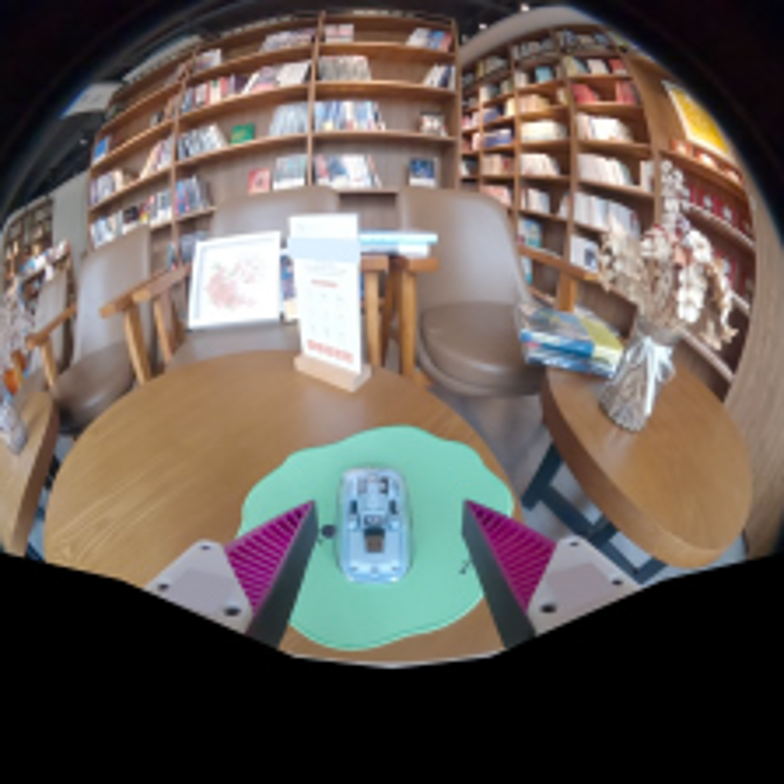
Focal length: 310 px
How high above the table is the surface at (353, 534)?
It's 1.9 centimeters up.
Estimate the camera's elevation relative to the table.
The camera is at 23.4 centimeters.
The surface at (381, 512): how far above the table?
It's 2.0 centimeters up.
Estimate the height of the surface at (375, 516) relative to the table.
Its height is 2.1 centimeters.
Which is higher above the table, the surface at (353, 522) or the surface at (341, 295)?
It's the surface at (341, 295).
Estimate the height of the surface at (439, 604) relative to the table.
It's 0.0 centimeters up.
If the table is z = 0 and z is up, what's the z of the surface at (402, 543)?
It's 1.8 centimeters up.
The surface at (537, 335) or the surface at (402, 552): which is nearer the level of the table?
The surface at (402, 552) is lower.
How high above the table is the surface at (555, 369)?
Its height is 0.0 centimeters.
